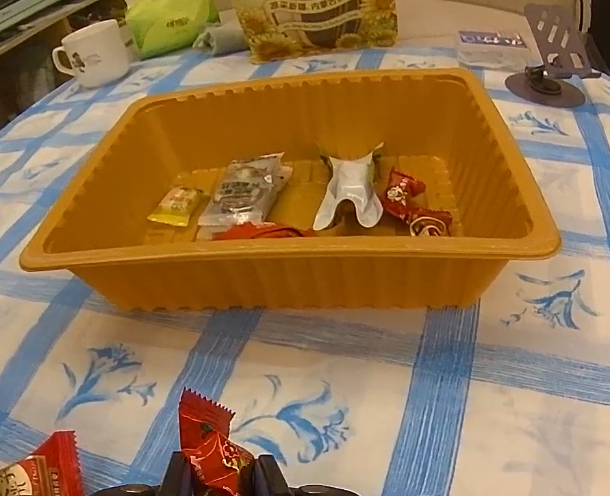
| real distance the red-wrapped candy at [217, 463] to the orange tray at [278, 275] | 14 centimetres |
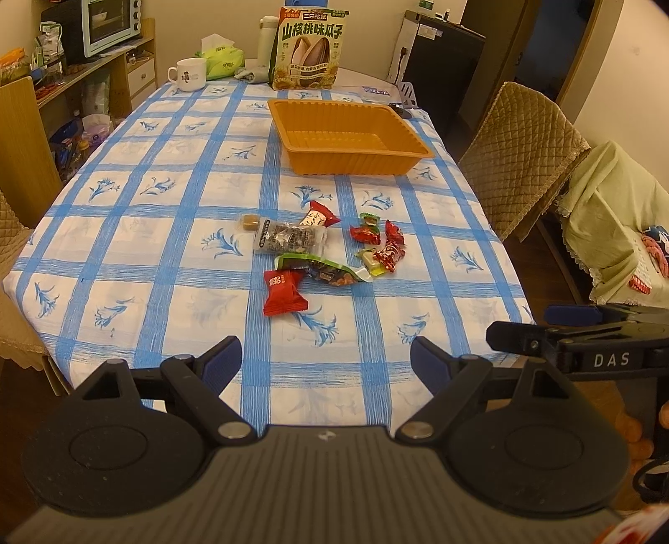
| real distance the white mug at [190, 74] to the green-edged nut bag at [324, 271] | 68 centimetres |
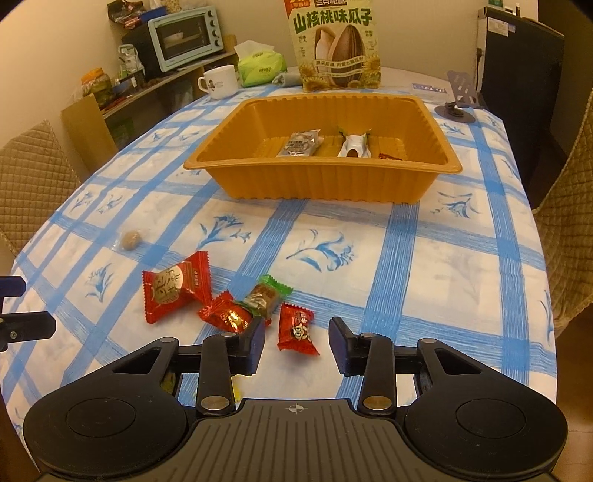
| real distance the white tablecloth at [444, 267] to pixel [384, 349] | 17 centimetres |
